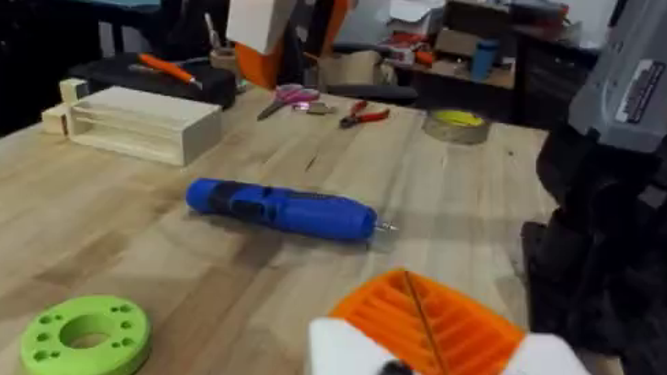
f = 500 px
**In this picture, how far from the camera is the pale wooden block near (157, 127)?**
The camera is 65.7 centimetres from the pale wooden block near (157, 127).

**Measure longest side of the pale wooden block near (157, 127).**
Roughly 20.8 centimetres at its longest.

